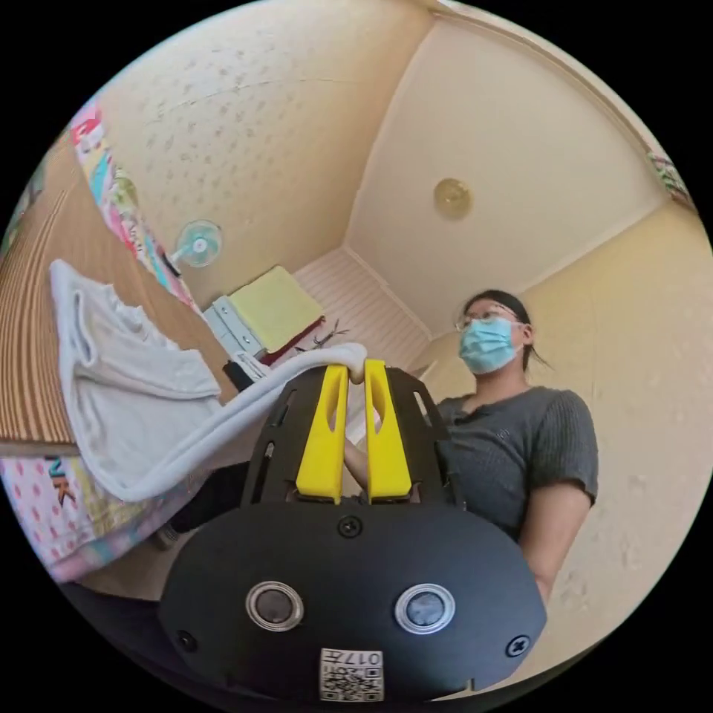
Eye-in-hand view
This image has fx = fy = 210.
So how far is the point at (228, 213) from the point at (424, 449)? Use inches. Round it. 88 in.
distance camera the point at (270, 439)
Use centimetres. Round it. 7 cm.
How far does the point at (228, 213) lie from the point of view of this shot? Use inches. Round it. 54 in.
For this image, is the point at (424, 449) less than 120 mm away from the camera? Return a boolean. True
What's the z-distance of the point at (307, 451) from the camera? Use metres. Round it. 0.07 m.
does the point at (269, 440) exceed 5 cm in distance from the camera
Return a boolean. True
